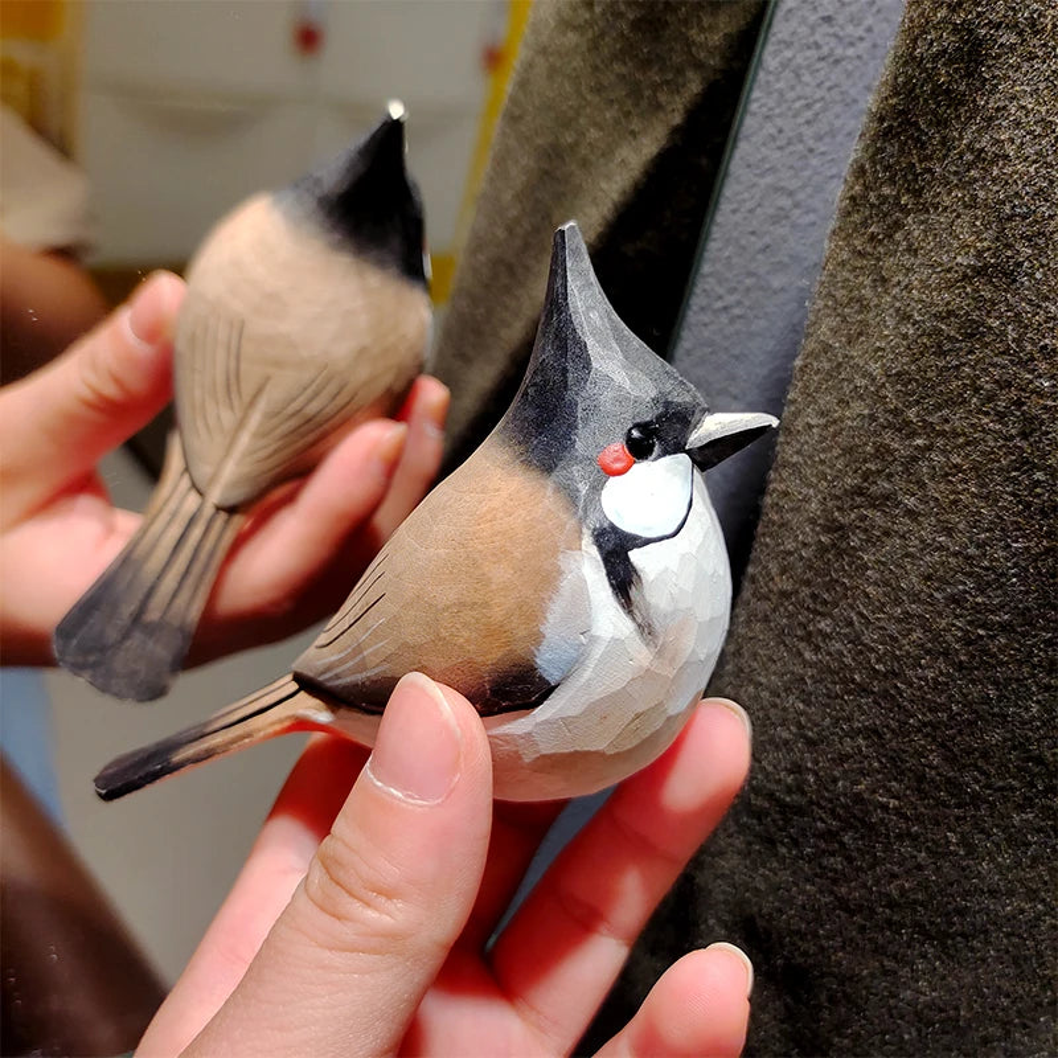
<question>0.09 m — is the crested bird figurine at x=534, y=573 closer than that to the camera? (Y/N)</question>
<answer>N</answer>
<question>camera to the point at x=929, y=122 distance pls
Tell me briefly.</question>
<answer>Close to 0.218 m.</answer>
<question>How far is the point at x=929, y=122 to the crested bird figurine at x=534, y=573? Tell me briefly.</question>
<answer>It's about 0.094 m.</answer>
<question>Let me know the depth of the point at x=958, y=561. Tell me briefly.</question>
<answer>The point at x=958, y=561 sits about 0.223 m away.</answer>
